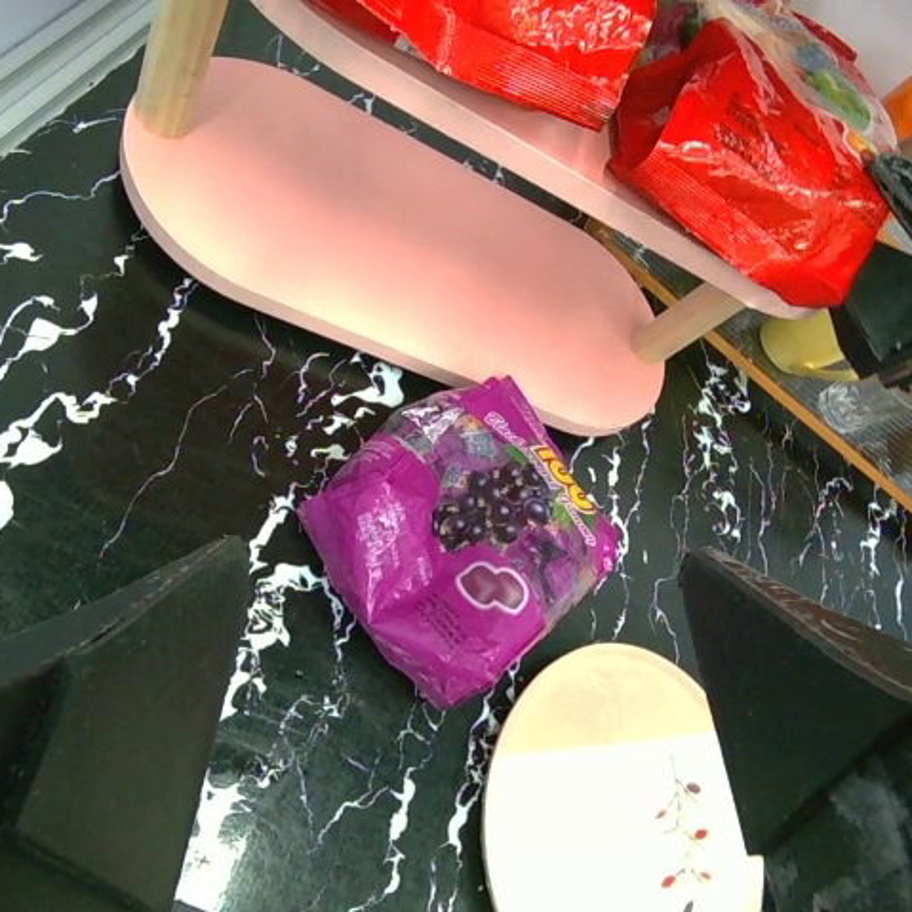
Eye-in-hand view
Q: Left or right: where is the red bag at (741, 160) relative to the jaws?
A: right
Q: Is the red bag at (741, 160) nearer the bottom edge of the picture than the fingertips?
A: no
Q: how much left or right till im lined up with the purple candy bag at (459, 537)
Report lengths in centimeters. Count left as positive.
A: +1.0
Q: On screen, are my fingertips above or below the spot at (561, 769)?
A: above
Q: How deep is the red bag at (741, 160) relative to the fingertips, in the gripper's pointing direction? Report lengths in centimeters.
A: 20.2
